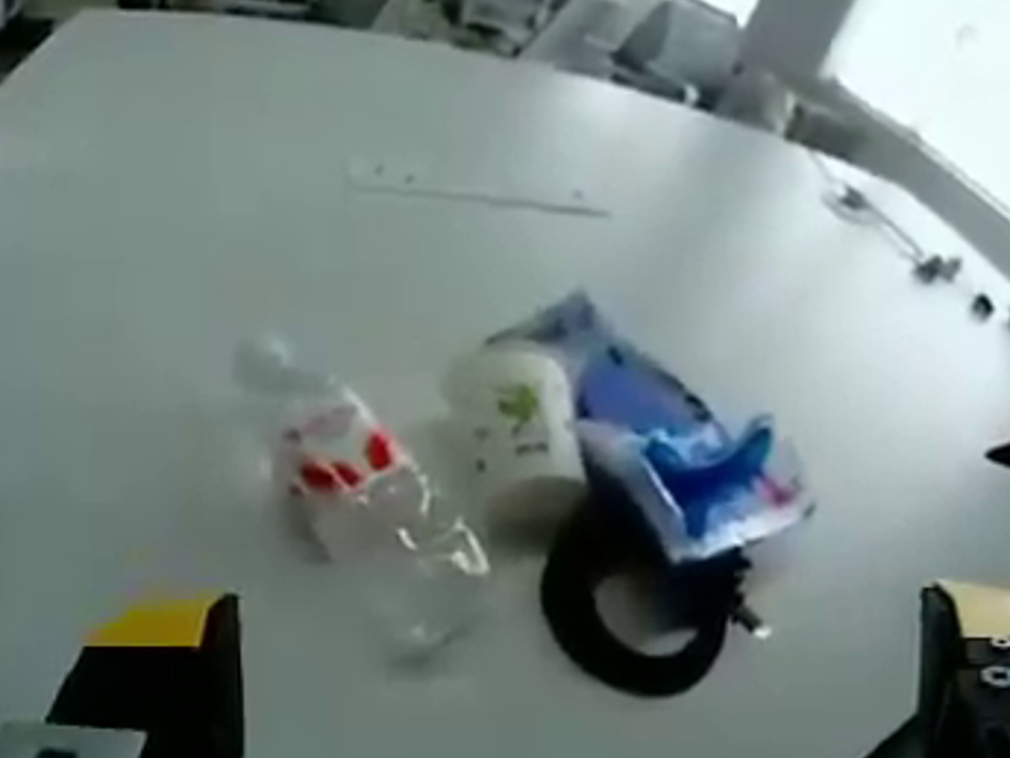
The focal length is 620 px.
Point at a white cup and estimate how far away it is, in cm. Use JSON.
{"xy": [512, 392], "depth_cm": 32.3}
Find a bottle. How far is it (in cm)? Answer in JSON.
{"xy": [374, 509], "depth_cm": 25.3}
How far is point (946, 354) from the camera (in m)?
0.809
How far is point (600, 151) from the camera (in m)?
0.873
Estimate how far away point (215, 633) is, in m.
0.081
